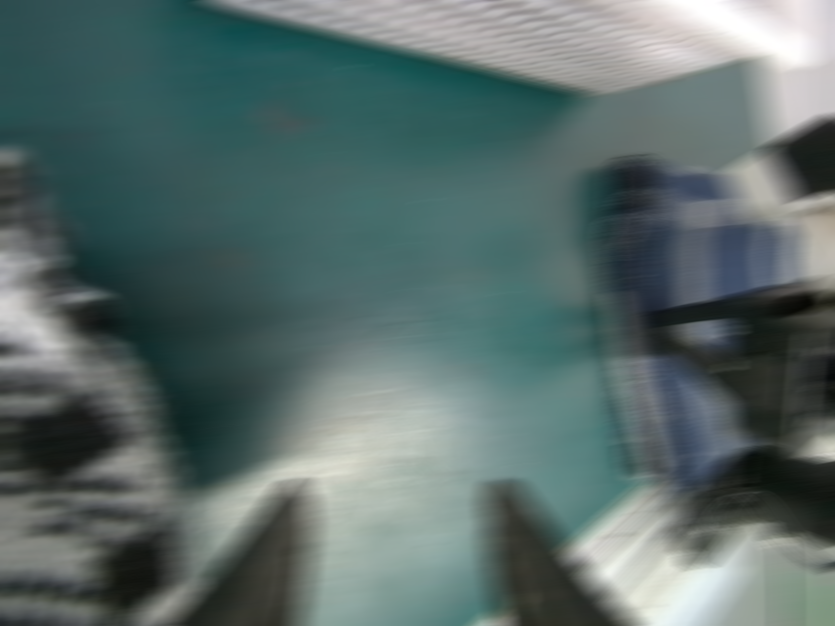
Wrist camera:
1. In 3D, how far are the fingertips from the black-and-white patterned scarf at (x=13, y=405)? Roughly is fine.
9 centimetres.
